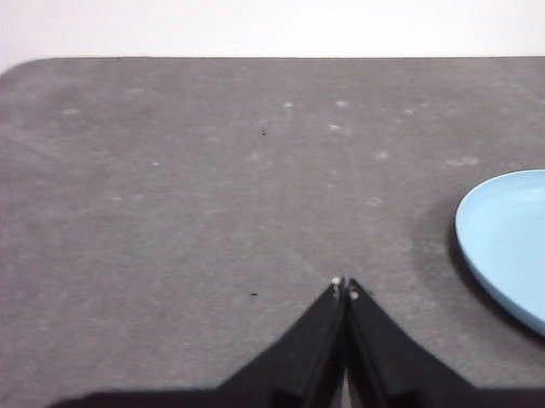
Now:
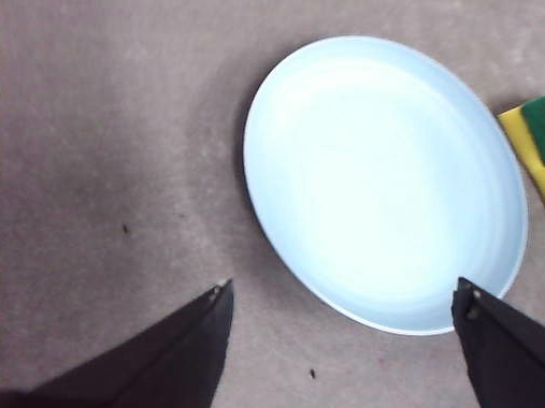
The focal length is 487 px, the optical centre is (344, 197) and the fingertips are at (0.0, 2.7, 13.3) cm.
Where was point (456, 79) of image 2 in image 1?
out of view
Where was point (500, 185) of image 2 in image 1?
out of view
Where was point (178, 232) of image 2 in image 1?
[411, 297]
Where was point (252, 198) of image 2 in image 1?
[473, 270]
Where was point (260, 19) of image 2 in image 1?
[460, 182]
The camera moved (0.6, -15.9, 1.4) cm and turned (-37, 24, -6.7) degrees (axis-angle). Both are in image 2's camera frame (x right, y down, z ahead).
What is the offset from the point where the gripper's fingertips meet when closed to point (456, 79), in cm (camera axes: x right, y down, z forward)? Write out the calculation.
In image 1: out of view, so can't triangulate
Estimated depth ≈ 36.1 cm
Right of the camera = (x - centre x) * depth / focal length = (456 - 344) * 36.1 / 487 = 8.3 cm
Down from the camera = (y - centre y) * depth / focal length = (79 - 197) * 36.1 / 487 = -8.7 cm
Offset = (right, down, depth) - fingertips = (8.3, -8.7, 36.1) - (0.0, 2.7, 13.3) = (8.3, -11.4, 22.8) cm
Is that point where the fingertips would close? no
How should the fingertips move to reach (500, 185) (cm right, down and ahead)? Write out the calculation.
In image 1: out of view, so can't triangulate
Estimated depth ≈ 34.8 cm
Right of the camera = (x - centre x) * depth / focal length = (500 - 344) * 34.8 / 487 = 11.1 cm
Down from the camera = (y - centre y) * depth / focal length = (185 - 197) * 34.8 / 487 = -0.9 cm
Offset = (right, down, depth) - fingertips = (11.1, -0.9, 34.8) - (0.0, 2.7, 13.3) = (11.1, -3.6, 21.5) cm
Is that point where the fingertips would close? no
